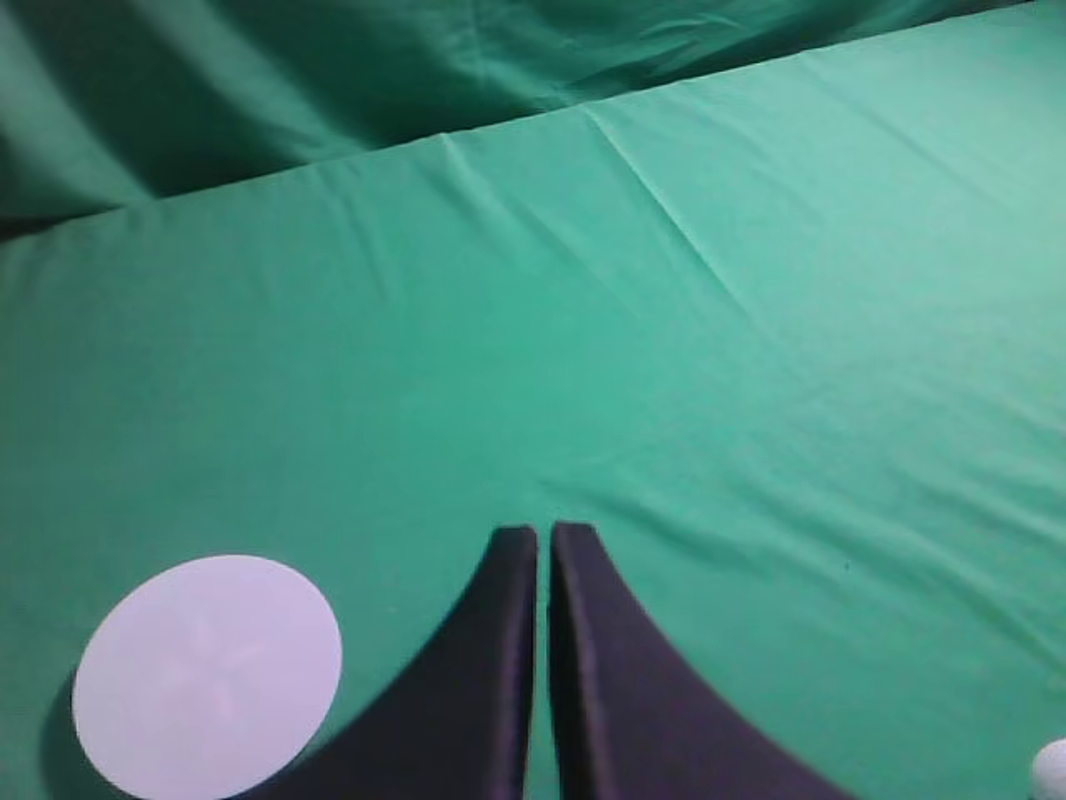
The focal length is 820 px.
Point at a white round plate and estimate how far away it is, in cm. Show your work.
Pixel: (205, 682)
Opposite edges: (75, 677), (338, 677)
Apparent span = 338 - 75 = 263 px
Actual span: about 12.0 cm
Distance = focal length * actual span / apparent span = 820 * 12.0 / 263 = 37.4 cm
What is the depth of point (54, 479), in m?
0.480
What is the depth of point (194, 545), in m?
0.446
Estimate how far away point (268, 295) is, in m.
0.582
